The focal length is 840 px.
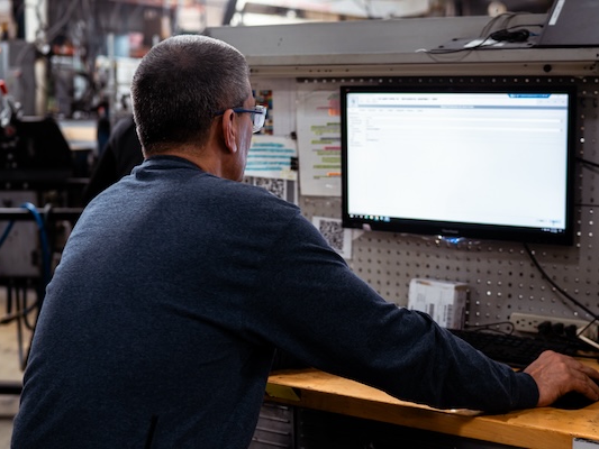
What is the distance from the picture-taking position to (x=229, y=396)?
4.33 ft

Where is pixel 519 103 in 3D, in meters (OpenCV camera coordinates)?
(0.49, -0.27, 1.84)

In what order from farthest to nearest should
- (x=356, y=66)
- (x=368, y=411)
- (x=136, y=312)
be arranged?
1. (x=356, y=66)
2. (x=368, y=411)
3. (x=136, y=312)

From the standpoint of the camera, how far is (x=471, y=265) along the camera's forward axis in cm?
207

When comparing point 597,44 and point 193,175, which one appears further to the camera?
point 597,44

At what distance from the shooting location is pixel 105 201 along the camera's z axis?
4.63 ft

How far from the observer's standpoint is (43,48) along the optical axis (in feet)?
20.1

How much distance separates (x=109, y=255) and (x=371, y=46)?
3.52ft

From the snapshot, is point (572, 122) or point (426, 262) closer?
point (572, 122)

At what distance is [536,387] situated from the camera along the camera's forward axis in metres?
1.54

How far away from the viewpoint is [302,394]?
5.60 ft

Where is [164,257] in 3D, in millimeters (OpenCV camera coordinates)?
(-204, 50, 1272)

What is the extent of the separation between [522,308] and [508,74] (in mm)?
557

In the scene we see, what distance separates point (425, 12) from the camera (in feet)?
15.3

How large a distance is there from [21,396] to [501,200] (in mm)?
1117

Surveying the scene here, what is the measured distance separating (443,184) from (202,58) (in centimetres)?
80

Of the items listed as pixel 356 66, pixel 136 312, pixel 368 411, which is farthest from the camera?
pixel 356 66

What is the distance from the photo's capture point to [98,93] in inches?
251

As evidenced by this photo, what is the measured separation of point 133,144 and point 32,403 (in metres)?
1.67

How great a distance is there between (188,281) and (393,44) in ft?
3.48

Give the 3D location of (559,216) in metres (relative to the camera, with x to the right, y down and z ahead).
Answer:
(0.58, -0.02, 1.85)

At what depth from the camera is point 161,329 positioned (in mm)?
1257

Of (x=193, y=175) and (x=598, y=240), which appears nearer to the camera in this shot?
(x=193, y=175)
